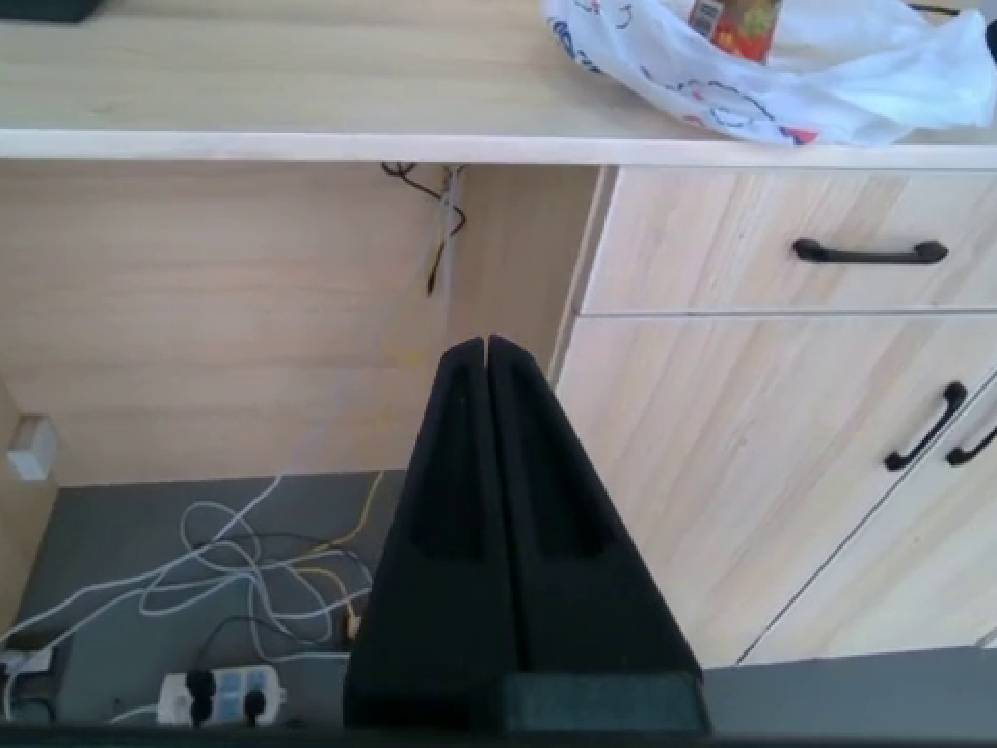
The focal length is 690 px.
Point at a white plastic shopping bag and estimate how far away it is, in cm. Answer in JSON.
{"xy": [854, 84], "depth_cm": 40.1}
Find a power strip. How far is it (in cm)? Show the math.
Location: (223, 686)
Edges: (158, 696), (285, 696)
Apparent size = 285 − 158 = 127 px
Real size ≈ 18.5 cm
Distance from the camera = focal length × real size ÷ apparent size = 690 × 18.5 ÷ 127 = 100.5 cm
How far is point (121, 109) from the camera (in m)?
0.42
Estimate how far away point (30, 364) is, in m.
1.09
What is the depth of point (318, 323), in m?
1.10
